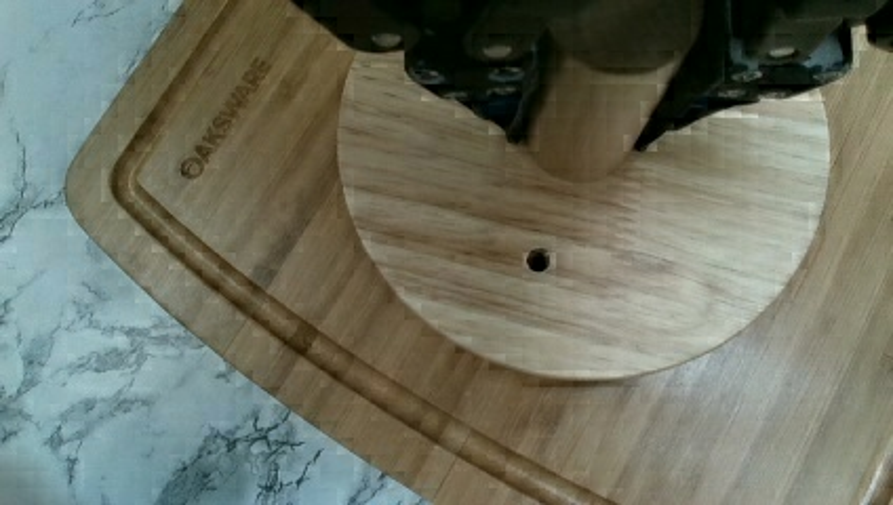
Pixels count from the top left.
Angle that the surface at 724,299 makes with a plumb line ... 89 deg
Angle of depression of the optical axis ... 78 deg
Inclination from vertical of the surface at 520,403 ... 89 deg
